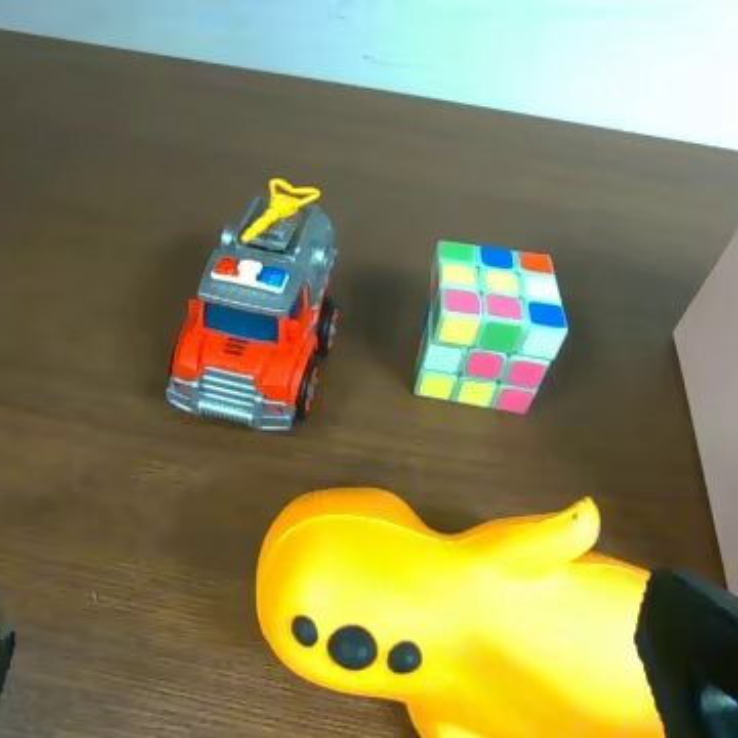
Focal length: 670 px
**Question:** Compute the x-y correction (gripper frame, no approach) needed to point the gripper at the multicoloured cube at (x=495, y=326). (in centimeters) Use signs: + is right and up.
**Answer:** [+7.2, -3.9]

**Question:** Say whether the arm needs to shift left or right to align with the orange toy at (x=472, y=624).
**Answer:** right

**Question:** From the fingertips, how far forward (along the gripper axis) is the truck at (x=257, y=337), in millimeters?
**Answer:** 182

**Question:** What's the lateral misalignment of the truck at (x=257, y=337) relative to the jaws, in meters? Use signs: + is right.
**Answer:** -0.030

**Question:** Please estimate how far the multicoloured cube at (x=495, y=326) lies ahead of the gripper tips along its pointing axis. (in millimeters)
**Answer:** 200

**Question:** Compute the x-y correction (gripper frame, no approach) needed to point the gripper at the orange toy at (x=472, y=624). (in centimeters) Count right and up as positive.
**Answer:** [+4.1, -7.4]

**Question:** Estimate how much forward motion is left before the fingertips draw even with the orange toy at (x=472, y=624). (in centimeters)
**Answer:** 6.6

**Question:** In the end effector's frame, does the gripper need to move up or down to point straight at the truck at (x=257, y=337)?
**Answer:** down

